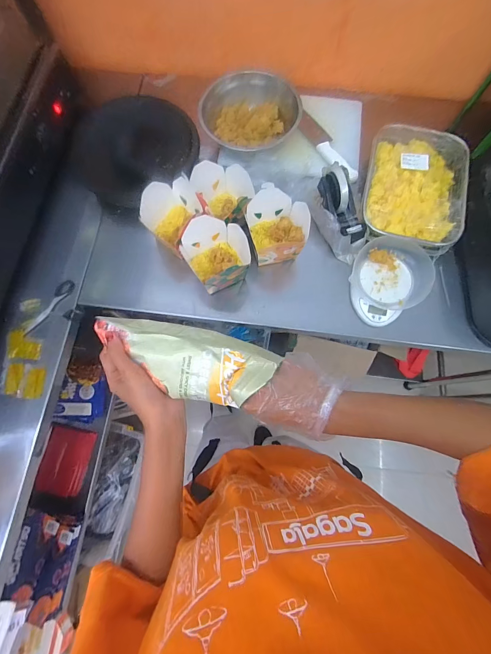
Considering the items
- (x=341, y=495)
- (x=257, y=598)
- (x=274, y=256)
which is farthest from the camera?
(x=274, y=256)

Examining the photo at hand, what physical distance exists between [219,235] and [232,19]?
575 millimetres

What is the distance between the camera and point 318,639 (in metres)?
0.187

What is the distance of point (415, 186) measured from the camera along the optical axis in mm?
640

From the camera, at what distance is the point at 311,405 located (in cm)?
28.5

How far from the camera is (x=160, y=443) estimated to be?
31.0cm

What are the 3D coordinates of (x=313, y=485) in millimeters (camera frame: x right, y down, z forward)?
(77, 180, 327)

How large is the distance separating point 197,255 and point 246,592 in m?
0.554

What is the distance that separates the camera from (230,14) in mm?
703

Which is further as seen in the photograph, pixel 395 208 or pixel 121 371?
pixel 395 208

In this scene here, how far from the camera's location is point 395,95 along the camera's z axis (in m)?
0.804

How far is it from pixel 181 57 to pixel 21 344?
853 mm

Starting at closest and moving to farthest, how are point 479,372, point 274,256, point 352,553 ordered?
point 352,553, point 274,256, point 479,372

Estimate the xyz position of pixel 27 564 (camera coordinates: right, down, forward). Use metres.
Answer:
(-0.575, 0.625, 0.760)

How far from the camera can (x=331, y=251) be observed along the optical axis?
0.662m

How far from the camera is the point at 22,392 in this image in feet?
1.936

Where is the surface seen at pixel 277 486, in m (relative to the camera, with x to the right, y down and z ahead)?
(0.041, 0.202, 0.365)

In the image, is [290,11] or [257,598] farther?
[290,11]

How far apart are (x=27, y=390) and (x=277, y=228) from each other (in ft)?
2.063

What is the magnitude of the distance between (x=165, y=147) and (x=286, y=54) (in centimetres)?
41.6

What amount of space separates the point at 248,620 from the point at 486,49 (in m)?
1.114

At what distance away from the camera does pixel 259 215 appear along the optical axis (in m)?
0.637
